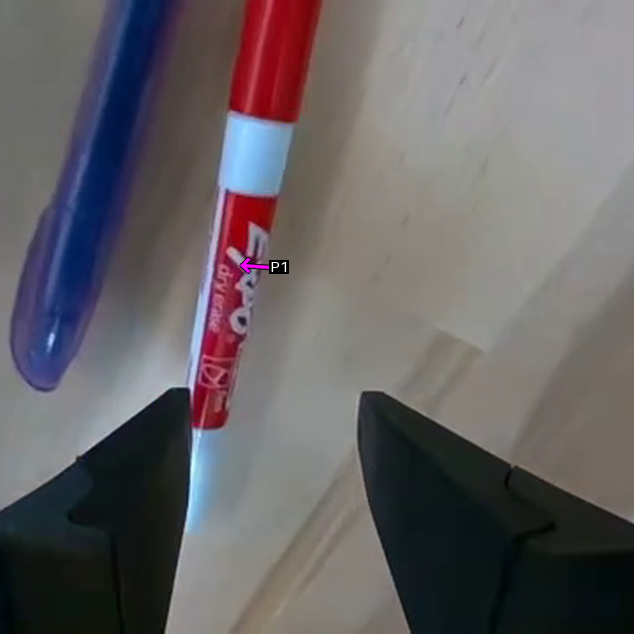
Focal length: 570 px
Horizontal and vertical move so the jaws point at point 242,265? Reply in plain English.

Correction is 0.9 cm to the left and 3.0 cm up.

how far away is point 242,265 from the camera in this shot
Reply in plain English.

It's roughly 10.1 cm from the lens.

